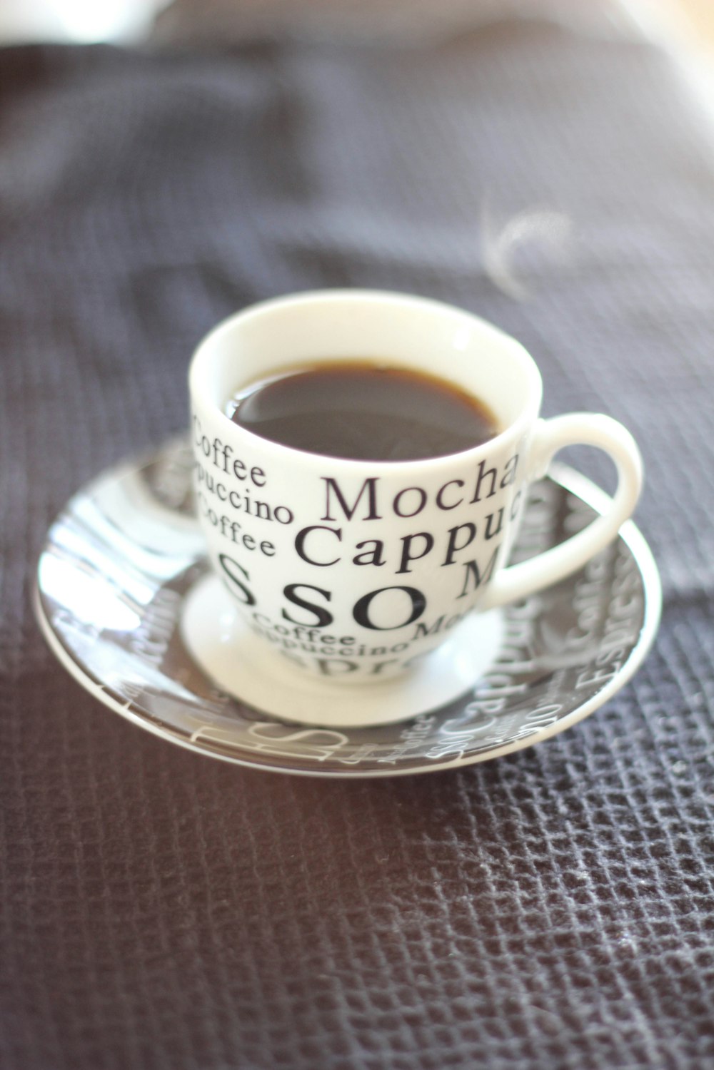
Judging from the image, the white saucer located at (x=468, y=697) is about 0.12 m long.
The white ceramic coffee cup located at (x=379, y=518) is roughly 0.07 m across.
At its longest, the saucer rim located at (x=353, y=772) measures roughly 0.11 m.
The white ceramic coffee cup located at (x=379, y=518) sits 0.25 m from the camera.
